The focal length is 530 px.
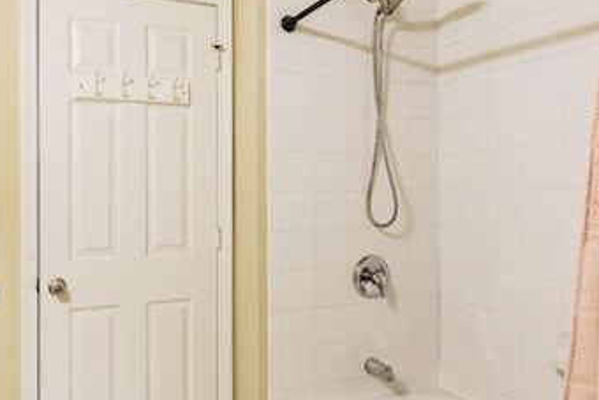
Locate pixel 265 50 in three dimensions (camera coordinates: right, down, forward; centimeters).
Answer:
(-14, -56, 200)

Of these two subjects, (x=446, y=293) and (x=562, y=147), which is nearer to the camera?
(x=562, y=147)

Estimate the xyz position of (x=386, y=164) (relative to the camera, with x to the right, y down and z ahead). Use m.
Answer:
(0.33, -0.14, 2.16)

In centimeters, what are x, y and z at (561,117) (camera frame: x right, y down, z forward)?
(83, -26, 184)

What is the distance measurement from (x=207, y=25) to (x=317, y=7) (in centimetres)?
45

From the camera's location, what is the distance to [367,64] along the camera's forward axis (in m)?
2.16

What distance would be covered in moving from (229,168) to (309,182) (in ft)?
1.07

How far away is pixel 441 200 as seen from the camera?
2307 mm

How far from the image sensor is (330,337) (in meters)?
2.07

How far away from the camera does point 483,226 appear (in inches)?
83.1

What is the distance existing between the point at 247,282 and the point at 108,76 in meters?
0.94

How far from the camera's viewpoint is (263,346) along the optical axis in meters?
1.96

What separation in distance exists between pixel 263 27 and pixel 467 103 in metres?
0.85

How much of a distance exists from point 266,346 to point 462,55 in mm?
1370

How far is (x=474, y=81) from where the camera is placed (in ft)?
7.04

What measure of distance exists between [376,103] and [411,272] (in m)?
0.70

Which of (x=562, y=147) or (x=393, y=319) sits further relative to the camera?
(x=393, y=319)

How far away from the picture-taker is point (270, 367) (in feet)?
6.43

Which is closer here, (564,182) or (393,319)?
(564,182)

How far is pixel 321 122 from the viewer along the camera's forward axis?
2.08 m

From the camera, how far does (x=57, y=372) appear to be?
182 cm
